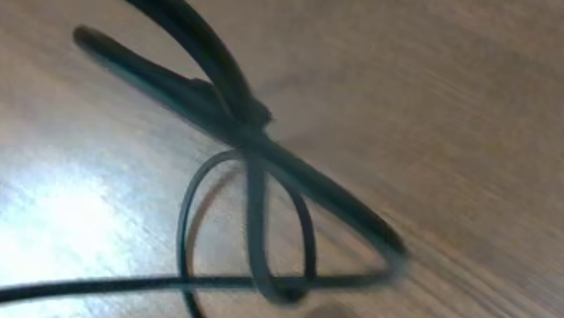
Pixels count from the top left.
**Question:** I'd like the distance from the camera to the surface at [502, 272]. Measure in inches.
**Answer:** 11 inches

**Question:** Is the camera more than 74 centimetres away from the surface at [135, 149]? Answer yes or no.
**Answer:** no

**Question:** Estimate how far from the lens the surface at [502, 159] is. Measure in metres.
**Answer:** 0.27 metres

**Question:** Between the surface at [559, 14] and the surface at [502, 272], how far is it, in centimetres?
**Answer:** 13 centimetres

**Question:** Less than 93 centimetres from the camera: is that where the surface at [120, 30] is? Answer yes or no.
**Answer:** yes

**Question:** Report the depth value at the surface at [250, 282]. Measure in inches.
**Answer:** 13 inches

